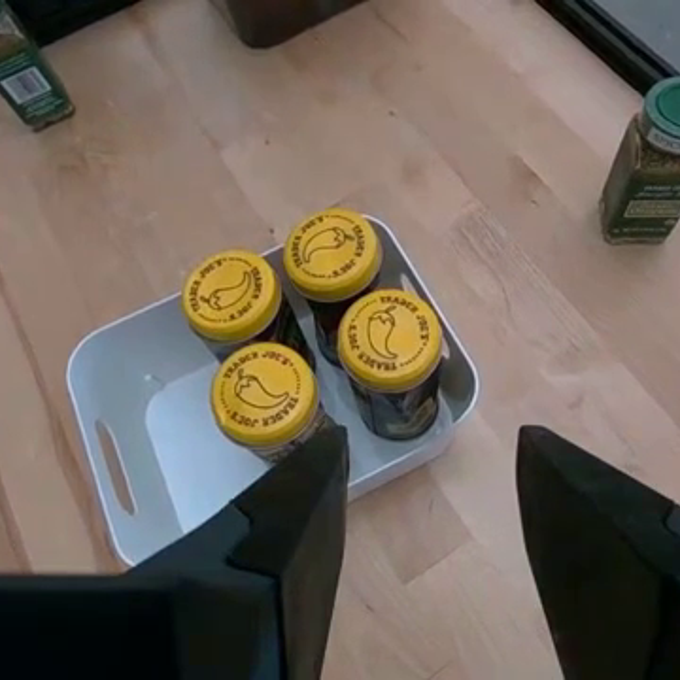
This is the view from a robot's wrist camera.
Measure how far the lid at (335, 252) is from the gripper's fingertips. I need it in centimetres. 21.0 cm in a straight line.
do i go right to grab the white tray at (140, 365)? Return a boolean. False
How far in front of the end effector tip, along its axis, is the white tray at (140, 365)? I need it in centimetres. The white tray at (140, 365) is 25.2 cm ahead.
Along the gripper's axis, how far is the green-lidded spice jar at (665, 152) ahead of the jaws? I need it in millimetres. 258 mm.
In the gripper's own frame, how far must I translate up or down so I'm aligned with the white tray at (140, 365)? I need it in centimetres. Shift 8.8 cm down.
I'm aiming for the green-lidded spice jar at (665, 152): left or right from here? Looks like right.
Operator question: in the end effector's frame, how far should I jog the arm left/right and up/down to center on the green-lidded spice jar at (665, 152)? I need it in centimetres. You'd move 15.0 cm right and 3.7 cm up.
